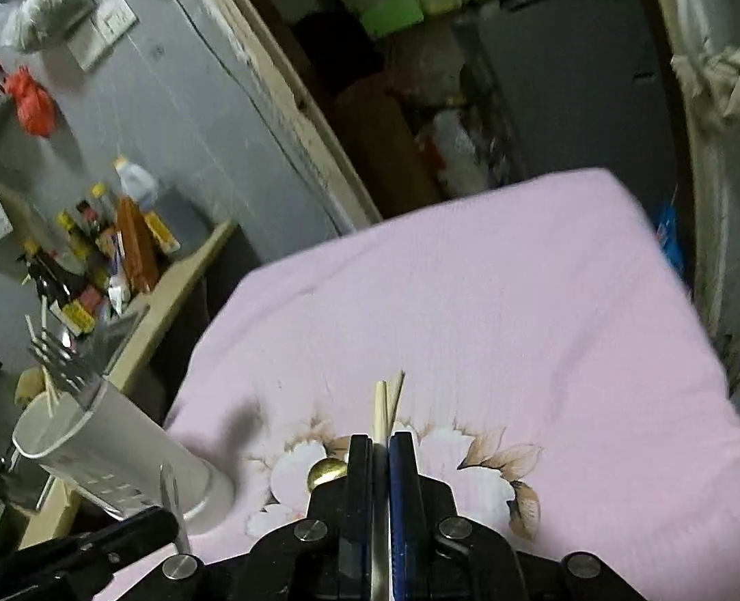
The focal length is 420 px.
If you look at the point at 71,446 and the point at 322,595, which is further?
the point at 71,446

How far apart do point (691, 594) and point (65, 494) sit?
60.5 cm

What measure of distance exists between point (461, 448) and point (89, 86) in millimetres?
930

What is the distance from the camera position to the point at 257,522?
250 millimetres

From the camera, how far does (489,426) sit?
9.00 inches

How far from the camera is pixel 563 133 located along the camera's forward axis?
950 mm

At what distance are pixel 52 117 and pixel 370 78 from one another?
1.214 m

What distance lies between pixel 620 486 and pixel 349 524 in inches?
6.45

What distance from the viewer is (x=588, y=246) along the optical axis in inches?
11.65

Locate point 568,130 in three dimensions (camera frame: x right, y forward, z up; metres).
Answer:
(0.509, 0.940, 0.452)

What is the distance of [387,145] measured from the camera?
60.23 inches

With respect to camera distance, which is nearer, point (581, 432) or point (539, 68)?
point (581, 432)

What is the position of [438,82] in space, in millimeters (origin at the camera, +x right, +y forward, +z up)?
(302, 1697, 989)

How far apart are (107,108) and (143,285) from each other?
1.272 ft

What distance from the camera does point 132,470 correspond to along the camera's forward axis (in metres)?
0.226

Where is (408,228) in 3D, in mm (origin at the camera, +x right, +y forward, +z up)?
(40, 433, 75)

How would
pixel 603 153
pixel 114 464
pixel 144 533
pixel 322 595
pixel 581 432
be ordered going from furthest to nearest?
pixel 603 153
pixel 114 464
pixel 581 432
pixel 144 533
pixel 322 595

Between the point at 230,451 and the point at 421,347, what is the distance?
176mm

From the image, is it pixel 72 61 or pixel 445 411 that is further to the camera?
pixel 72 61

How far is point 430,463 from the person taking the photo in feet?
0.747

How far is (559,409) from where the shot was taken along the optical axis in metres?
0.214

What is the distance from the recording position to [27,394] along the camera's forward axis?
27.00 inches

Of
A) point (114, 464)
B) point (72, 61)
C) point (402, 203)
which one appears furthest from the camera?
point (402, 203)
